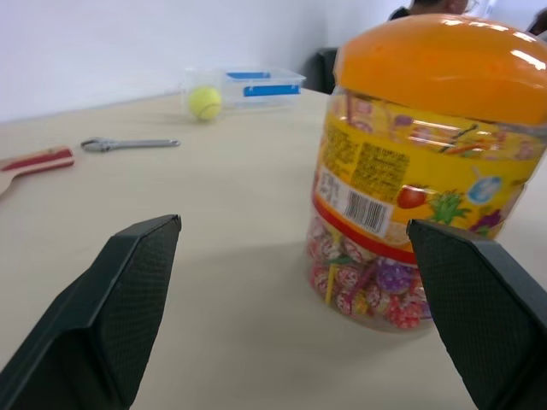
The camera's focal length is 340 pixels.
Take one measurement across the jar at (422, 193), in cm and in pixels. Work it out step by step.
Actual span ≈ 18.7 cm
Opposite edges: (395, 330), (458, 17)
Span in pixels = √((458 - 395)² + (330 - 17)²) = 319 px
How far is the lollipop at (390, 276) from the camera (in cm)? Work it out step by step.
Actual span ≈ 2.2 cm
Opposite edges: (377, 271), (411, 284)
Span in pixels = √((411 - 377)² + (284 - 271)²) = 36 px
Distance from the camera = focal length × actual span / span in pixels = 340 × 2.2 / 36 = 20.8 cm
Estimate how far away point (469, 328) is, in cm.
7.1
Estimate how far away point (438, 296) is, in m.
0.09
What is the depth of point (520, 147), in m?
0.16
